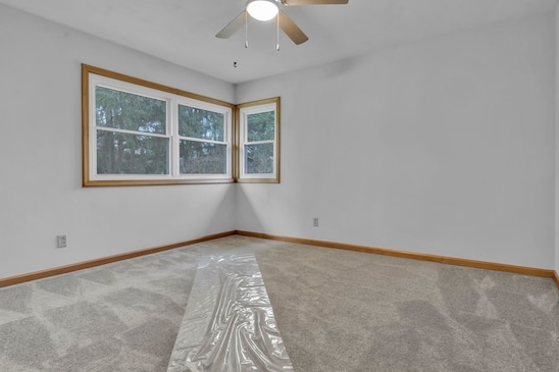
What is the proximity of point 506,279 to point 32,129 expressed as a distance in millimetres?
4813

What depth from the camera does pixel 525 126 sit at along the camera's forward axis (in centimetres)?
287

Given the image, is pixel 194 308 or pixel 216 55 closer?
pixel 194 308

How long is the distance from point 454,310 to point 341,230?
2.07 meters

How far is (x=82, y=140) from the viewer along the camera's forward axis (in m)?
3.44

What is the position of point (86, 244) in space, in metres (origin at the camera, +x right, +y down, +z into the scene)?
(-2.12, 0.64, 3.48)

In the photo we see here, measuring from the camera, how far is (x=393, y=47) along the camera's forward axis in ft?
12.0

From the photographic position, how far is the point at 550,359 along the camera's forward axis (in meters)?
1.53

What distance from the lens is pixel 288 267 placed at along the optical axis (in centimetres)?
334

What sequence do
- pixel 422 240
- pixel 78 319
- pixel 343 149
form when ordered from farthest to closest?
pixel 343 149 > pixel 422 240 > pixel 78 319

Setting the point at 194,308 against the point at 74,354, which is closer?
the point at 74,354

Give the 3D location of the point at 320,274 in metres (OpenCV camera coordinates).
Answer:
(0.43, 0.91, 3.08)

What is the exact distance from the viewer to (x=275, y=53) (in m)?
3.95

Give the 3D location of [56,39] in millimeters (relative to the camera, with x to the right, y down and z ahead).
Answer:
(-2277, -1511, 3247)

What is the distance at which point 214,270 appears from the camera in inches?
128

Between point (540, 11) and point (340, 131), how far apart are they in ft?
7.80

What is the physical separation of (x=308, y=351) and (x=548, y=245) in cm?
271

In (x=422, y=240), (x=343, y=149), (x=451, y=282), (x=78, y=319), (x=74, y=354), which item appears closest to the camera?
(x=74, y=354)

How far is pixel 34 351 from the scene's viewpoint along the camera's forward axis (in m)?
1.80

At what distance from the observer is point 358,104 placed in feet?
13.1

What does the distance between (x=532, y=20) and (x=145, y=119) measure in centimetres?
455

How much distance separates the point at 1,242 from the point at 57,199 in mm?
571

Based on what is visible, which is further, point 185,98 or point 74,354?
point 185,98
